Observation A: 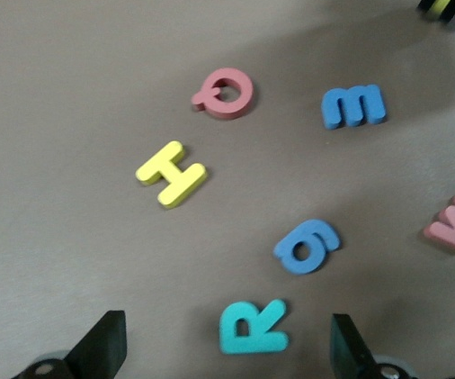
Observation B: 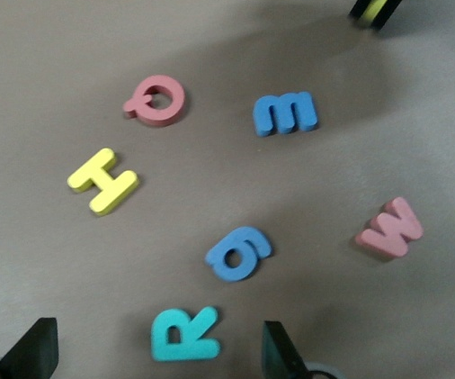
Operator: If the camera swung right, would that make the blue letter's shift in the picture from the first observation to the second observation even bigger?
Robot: yes
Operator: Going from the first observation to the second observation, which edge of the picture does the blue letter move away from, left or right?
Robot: right
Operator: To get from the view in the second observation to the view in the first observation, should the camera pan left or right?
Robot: left
